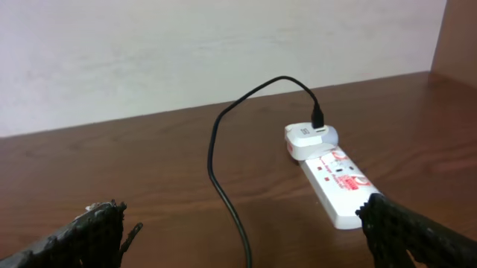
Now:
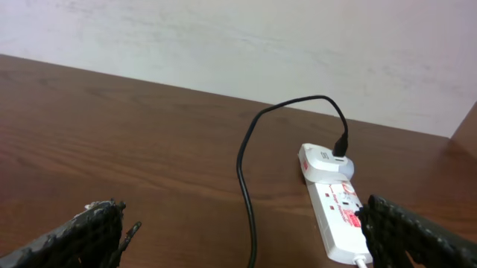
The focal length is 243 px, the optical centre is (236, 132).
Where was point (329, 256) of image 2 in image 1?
[336, 227]
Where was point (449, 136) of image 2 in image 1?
[428, 68]
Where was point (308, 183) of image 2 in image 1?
[300, 162]
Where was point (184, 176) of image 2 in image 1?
[180, 197]
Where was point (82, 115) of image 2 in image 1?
[70, 172]
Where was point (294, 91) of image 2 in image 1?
[265, 79]
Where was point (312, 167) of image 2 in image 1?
[296, 146]
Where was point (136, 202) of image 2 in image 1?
[140, 239]
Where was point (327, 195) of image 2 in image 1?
[320, 168]
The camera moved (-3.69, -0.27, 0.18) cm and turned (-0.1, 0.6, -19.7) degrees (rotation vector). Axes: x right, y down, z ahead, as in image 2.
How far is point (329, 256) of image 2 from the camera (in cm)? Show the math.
Match in image 1: (336, 227)
Lens distortion: small
Corrected for the turn = (336, 227) rotated by (0.1, -0.6, 19.7) degrees = (295, 254)
Shift in x = 295 - 329 = -34 px
Pixels from centre = 295 - 236 = 59 px
Depth = (focal length · move right - pixels from centre · move ahead) / shift = (243 · (-3.69) - 59 · 0.18) / (-34) = (-896.67 - 10.62) / (-34) = -907.29 / (-34) = 26.7 cm
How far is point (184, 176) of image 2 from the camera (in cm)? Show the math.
Match in image 1: (180, 197)
Lens distortion: small
Corrected for the turn = (180, 197) rotated by (0.1, -0.6, 19.7) degrees = (159, 174)
Shift in x = 159 - 184 = -25 px
Pixels from centre = 159 - 236 = -77 px
Depth = (focal length · move right - pixels from centre · move ahead) / shift = (243 · (-3.69) - (-77) · 0.18) / (-25) = (-896.67 - (-13.86)) / (-25) = -882.81 / (-25) = 35.3 cm
